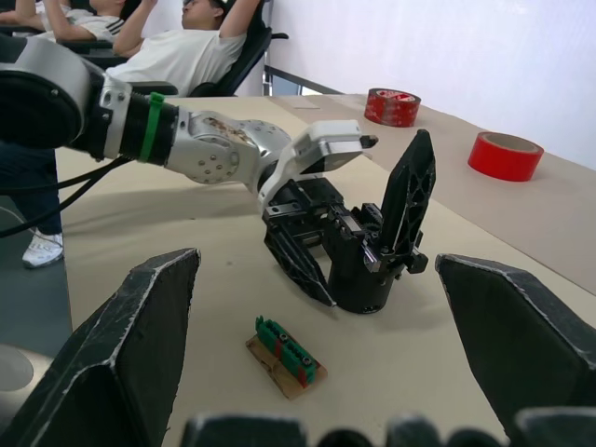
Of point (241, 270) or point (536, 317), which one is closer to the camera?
point (536, 317)

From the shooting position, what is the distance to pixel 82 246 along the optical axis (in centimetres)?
29.0

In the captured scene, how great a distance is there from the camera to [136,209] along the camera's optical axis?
346 millimetres

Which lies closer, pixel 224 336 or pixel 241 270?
pixel 224 336

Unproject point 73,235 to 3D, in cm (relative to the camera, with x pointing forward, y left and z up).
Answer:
(30.2, 19.2, -1.2)

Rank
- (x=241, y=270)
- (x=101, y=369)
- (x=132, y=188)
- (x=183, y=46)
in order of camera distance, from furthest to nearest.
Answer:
(x=183, y=46) > (x=132, y=188) > (x=241, y=270) > (x=101, y=369)

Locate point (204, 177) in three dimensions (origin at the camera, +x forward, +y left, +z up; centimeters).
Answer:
(32.6, 8.7, 3.9)

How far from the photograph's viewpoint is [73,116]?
10.03 inches

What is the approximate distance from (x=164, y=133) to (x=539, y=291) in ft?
0.952

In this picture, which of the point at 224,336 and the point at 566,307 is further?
the point at 224,336

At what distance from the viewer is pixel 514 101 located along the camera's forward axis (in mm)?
851

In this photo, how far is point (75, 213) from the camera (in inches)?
12.96

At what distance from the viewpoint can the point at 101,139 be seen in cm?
28.6

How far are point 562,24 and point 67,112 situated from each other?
0.937 metres

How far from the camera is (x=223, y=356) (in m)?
0.218

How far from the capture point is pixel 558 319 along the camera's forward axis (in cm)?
6.4

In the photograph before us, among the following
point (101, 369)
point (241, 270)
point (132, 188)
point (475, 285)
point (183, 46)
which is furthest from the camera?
point (183, 46)

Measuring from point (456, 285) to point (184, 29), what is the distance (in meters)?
1.538

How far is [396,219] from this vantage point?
0.229 metres

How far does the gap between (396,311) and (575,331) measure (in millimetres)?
210

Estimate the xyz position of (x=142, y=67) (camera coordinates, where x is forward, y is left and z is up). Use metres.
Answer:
(1.222, 0.537, 0.518)

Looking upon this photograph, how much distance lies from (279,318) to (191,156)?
156 mm
